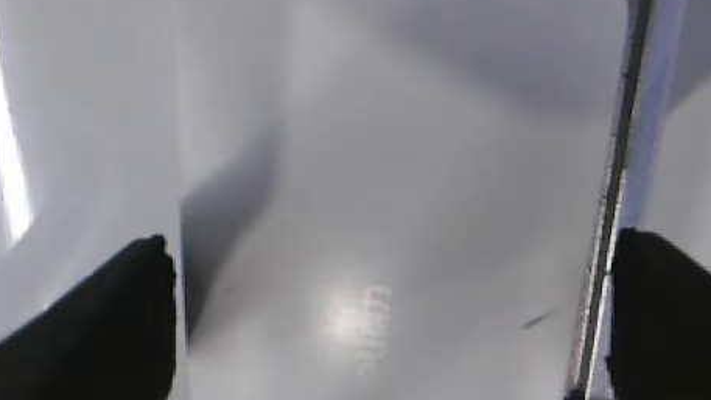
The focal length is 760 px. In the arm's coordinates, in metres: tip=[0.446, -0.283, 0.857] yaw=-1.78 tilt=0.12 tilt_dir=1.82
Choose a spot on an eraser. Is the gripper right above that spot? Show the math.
Eraser: pixel (392, 215)
Spot straight below the gripper: (388, 282)
Gap right in the image ≈ 0.001 m
Gap up in the image ≈ 0.018 m
Image right, in the arm's axes = (cos(yaw), sin(yaw)) = (cos(-1.78), sin(-1.78)) = (-0.208, -0.978)
Image up, in the arm's axes = (-sin(yaw), cos(yaw)) = (0.978, -0.208)
Move = gap right × image right + gap up × image up = 0.001 × (-0.208, -0.978) + 0.018 × (0.978, -0.208) = (0.017, -0.005) m
Target = tip + move = (0.446, -0.283) + (0.017, -0.005) = (0.463, -0.288) m
Length of the move = √(0.017² + (-0.005)²) = 0.018 m
Lined up (within 0.02 m)? 0.018 < 0.02, so yes
